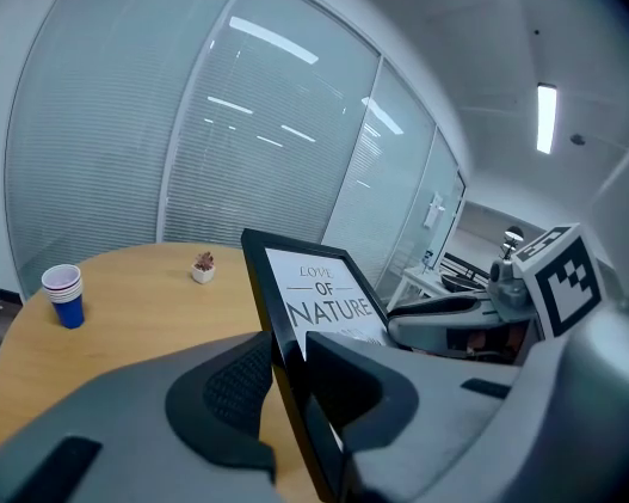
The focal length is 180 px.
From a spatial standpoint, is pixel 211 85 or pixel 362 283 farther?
pixel 211 85

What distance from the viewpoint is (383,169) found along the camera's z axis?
1.482 meters

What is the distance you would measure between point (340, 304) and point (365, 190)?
147.6 cm

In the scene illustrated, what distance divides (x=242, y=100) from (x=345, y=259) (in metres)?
1.033

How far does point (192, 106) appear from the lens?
0.606 m

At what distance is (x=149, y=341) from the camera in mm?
234

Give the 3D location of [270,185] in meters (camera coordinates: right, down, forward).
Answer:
(-0.260, -0.398, 1.020)

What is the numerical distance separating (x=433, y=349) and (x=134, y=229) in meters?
1.188

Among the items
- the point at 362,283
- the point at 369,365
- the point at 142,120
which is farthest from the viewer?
the point at 142,120

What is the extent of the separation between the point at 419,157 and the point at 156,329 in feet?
7.765

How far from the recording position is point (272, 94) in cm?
78.9

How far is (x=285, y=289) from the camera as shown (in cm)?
13.3

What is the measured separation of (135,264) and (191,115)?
2.488ft

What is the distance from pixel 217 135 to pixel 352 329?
103.0 cm

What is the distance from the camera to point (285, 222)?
1186 millimetres

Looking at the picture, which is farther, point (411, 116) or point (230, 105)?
point (411, 116)

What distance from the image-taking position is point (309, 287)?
0.148 m

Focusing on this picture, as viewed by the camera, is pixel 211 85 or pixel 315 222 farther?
pixel 315 222

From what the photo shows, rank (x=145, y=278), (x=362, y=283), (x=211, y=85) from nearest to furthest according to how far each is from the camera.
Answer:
1. (x=362, y=283)
2. (x=145, y=278)
3. (x=211, y=85)

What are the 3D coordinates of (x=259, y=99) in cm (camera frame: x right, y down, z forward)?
(-27.4, -82.9, 76.7)

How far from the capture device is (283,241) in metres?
0.159

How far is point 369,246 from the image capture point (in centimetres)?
180.3

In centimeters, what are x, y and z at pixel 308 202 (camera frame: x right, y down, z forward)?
(-3.8, -33.9, 121.8)
